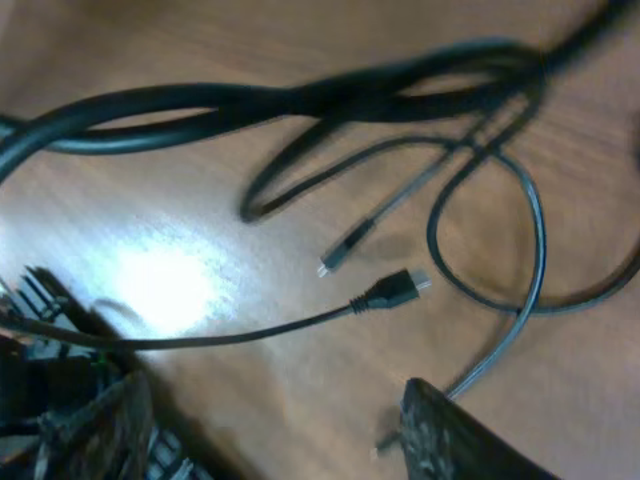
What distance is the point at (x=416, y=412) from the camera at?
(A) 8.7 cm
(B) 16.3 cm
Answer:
A
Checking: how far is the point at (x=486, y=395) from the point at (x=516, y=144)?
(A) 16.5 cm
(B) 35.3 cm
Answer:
A
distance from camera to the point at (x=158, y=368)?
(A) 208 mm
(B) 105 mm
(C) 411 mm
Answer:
C
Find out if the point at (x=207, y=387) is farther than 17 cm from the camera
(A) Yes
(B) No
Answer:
A
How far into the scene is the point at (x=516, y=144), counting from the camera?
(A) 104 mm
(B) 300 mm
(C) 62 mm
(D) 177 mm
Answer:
B
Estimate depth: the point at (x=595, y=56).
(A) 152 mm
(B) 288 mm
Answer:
B
